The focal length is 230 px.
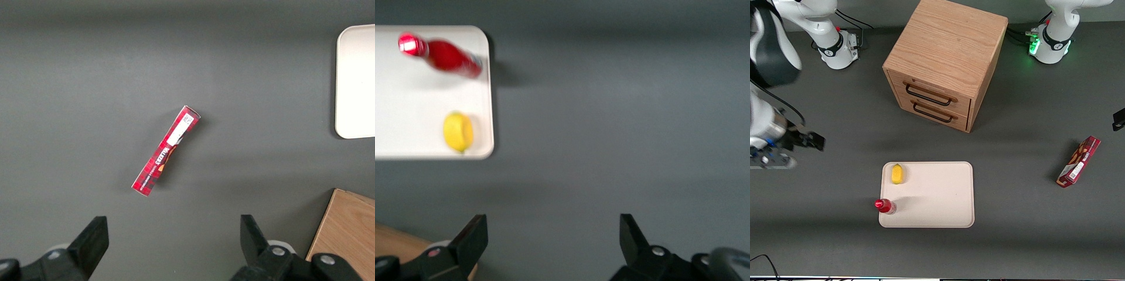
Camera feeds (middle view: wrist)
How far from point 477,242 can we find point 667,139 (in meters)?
0.46

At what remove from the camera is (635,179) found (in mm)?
506

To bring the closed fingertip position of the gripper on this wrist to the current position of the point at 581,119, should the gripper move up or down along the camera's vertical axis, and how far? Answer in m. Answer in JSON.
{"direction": "up", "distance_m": 0.099}

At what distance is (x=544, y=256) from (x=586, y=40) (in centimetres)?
49.6

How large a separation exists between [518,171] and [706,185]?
0.43 meters

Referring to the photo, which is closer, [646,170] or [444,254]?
[444,254]

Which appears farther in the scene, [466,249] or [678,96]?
[678,96]

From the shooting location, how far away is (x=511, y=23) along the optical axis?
1.484ft

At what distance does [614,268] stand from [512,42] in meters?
0.56

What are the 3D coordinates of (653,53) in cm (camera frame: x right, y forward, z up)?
(18.3, 46.4, 18.1)

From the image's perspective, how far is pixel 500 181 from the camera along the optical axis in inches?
19.79

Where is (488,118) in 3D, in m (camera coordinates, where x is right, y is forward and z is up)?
(-0.163, 0.479, 0.047)

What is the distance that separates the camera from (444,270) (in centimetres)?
8.3

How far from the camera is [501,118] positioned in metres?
0.48

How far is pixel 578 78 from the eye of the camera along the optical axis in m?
0.47

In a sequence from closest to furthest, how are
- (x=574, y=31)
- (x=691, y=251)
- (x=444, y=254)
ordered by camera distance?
(x=444, y=254), (x=574, y=31), (x=691, y=251)

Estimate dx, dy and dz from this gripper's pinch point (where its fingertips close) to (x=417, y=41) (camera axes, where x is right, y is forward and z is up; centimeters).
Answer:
(-17.9, 13.2, 18.1)

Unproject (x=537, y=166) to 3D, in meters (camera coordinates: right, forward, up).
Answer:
(-0.062, 0.498, -0.055)

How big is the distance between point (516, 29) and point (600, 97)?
0.22 metres

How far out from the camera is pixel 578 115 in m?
0.48

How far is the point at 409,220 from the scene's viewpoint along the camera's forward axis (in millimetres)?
515

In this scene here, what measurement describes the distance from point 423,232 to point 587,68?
52.6 centimetres

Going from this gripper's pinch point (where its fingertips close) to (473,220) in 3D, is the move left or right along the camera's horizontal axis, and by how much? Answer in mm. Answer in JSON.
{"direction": "left", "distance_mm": 44}

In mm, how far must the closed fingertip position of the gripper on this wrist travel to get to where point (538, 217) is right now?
386

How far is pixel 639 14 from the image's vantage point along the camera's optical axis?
1.485 feet

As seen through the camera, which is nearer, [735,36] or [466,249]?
[466,249]

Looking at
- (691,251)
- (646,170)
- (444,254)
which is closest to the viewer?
(444,254)
